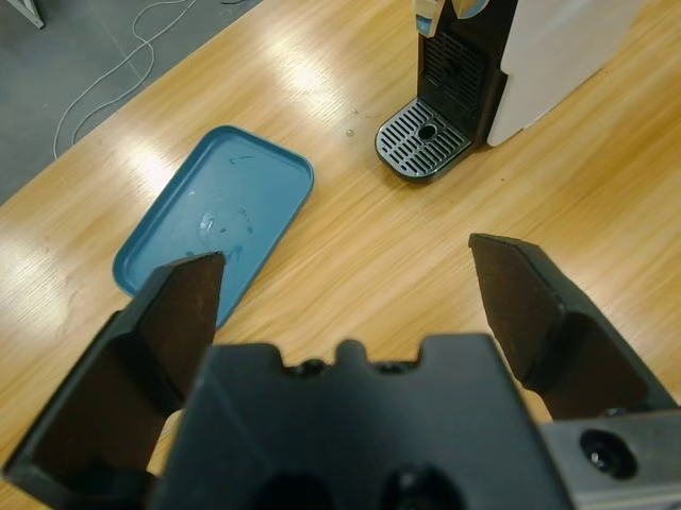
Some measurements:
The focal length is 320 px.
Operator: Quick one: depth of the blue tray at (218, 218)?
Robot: Roughly 379 mm from the viewpoint.
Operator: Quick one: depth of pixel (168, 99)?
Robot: Roughly 445 mm from the viewpoint.
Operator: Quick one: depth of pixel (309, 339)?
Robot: Roughly 322 mm from the viewpoint.
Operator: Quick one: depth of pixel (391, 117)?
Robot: Roughly 374 mm from the viewpoint.
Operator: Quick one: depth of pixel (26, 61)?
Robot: Roughly 1888 mm from the viewpoint.
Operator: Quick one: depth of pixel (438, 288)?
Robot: Roughly 312 mm from the viewpoint.
